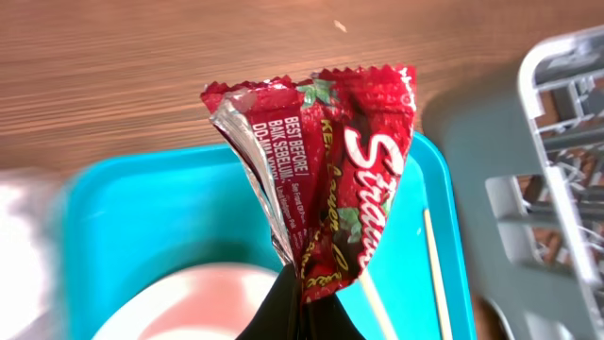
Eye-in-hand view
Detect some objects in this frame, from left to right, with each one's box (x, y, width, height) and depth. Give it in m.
1. white object: [0, 169, 54, 171], 0.206 m
2. blue tray: [60, 133, 416, 207], 0.235 m
3. white object: [93, 264, 184, 76], 0.218 m
4. wooden stick: [359, 268, 39, 72], 0.248 m
5. gray plastic basket: [423, 26, 181, 314], 0.178 m
6. wooden stick: [424, 209, 29, 131], 0.254 m

